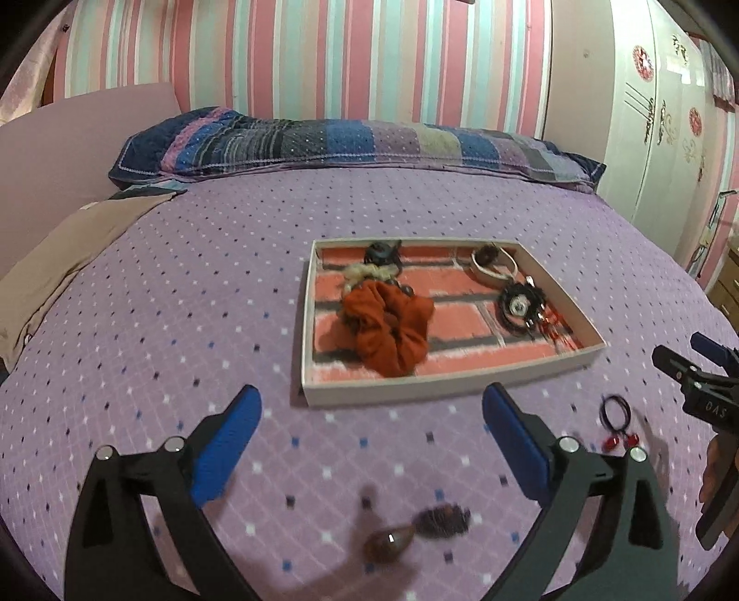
From where this photo was taken, how far away is the surface at (497, 422)?

around 9.1 cm

Camera distance of the surface at (528, 125)?

around 133.8 cm

what is distance of the surface at (448, 69) to the camera

around 114.5 cm

Would you say the surface at (341, 294) sits under 20 cm away from the camera?

no

When you look at this picture and think about how far things are from the camera, which would you say is nearer, the surface at (564, 442) or the surface at (472, 532)?

the surface at (564, 442)

what's the real distance the surface at (448, 69) to the surface at (341, 294)

around 159.5 cm

What distance is the surface at (331, 181) from the camera at?

around 75.3 cm

